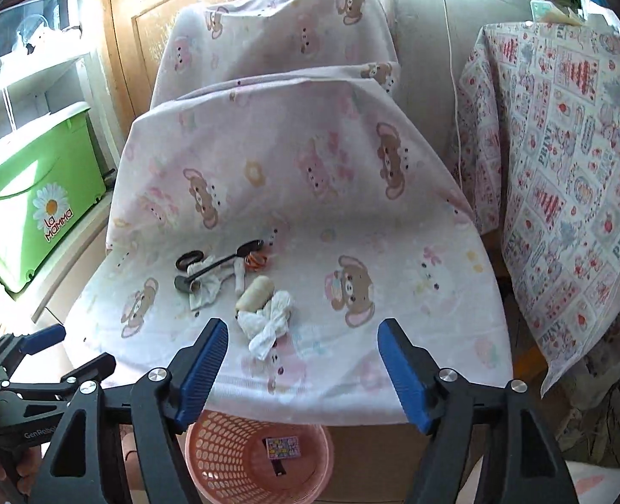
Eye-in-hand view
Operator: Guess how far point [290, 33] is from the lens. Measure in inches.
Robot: 13.4 inches
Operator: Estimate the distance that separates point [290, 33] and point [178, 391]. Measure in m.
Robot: 0.510 meters
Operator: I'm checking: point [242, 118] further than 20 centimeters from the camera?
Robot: yep
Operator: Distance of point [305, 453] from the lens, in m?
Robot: 0.455 meters
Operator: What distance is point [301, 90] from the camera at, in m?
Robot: 0.253 meters
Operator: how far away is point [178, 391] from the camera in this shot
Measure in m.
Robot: 0.064 meters
